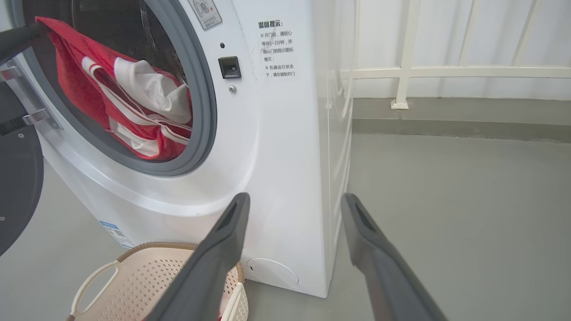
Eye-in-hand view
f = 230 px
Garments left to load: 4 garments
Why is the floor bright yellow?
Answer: The floor is actually grey, not yellow.
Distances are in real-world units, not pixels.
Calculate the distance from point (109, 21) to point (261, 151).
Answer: The distance from point (109, 21) to point (261, 151) is 46.1 cm.
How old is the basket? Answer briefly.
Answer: Can't tell from the photo.
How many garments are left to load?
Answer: There are 4 garments left to load.
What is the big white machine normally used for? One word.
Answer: Washing
